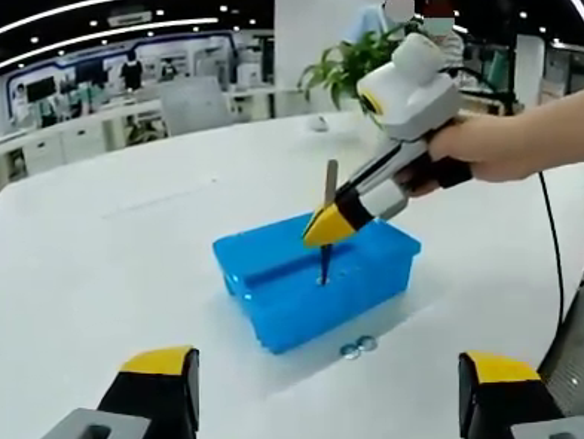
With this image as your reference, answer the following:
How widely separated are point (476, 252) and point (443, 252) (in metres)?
0.045

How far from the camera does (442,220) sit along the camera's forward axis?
1.385 feet

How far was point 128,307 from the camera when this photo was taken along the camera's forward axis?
29.6cm

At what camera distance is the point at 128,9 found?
142.15 inches

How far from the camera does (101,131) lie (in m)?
2.080

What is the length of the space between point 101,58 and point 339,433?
5358 millimetres

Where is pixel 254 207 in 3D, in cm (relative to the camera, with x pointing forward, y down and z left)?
(49.6, -1.8, 5.9)

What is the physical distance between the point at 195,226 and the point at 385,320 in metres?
0.300

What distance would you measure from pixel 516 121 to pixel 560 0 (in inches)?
181.67

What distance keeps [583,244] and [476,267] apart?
0.212 metres

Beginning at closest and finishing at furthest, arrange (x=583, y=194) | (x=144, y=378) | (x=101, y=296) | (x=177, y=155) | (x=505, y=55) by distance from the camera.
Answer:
(x=144, y=378) < (x=101, y=296) < (x=583, y=194) < (x=177, y=155) < (x=505, y=55)

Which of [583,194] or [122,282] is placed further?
[583,194]

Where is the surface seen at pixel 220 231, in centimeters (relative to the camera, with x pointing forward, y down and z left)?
(43.2, 1.7, 10.0)

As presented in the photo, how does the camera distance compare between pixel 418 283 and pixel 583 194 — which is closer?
pixel 418 283

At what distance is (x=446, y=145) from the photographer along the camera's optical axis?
22.0 centimetres

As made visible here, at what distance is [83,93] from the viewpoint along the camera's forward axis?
3.811m

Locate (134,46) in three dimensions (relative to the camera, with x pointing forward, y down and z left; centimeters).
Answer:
(393.6, -259.7, 256.3)

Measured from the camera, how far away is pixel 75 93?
3.733m

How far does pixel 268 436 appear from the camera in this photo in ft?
0.579

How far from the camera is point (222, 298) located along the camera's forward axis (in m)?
0.310

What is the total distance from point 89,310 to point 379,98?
36.0 cm

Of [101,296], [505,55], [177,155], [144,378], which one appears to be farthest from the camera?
[505,55]

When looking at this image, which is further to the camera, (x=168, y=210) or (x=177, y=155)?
(x=177, y=155)
